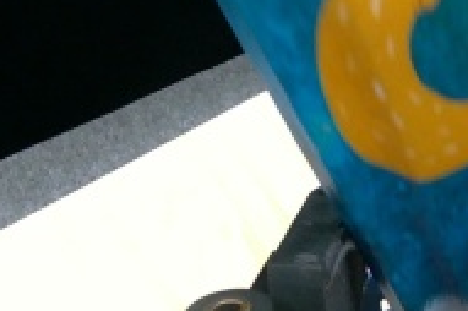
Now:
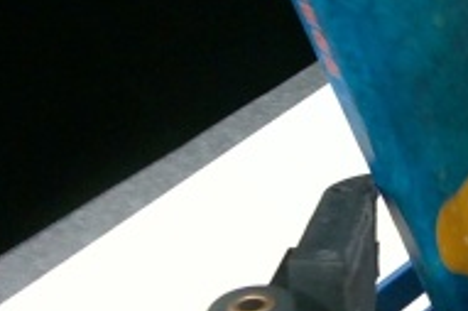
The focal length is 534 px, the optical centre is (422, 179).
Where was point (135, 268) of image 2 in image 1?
[86, 239]
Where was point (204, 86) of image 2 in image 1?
[145, 57]
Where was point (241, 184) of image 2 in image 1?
[204, 163]
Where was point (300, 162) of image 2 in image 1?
[267, 147]
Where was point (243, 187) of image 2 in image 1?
[207, 166]
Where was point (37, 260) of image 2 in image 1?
out of view
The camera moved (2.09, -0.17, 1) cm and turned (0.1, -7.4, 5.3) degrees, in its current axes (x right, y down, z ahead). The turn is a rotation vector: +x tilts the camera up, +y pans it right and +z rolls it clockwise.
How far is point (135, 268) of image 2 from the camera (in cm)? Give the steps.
In image 1: (86, 239)
Lens distortion: small
With the camera's turn undone = (86, 239) rotated by (-0.1, 7.4, -5.3) degrees = (182, 262)
Disparity in x = 182 − 135 = 47 px
Pixels from centre = 182 − 422 = -240 px
Depth = (focal length × move right − pixels from centre × move ahead) ÷ disparity = (534 × 2.09 − (-240) × 1) ÷ 47 = (1116.06 − (-240)) ÷ 47 = 1356.06 ÷ 47 = 28.9 cm
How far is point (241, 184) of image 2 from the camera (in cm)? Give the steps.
In image 1: (204, 163)
Lens distortion: small
With the camera's turn undone = (204, 163) rotated by (-0.1, 7.4, -5.3) degrees = (280, 181)
Disparity in x = 280 − 241 = 39 px
Pixels from centre = 280 − 422 = -142 px
Depth = (focal length × move right − pixels from centre × move ahead) ÷ disparity = (534 × 2.09 − (-142) × 1) ÷ 39 = (1116.06 − (-142)) ÷ 39 = 1258.06 ÷ 39 = 32.3 cm
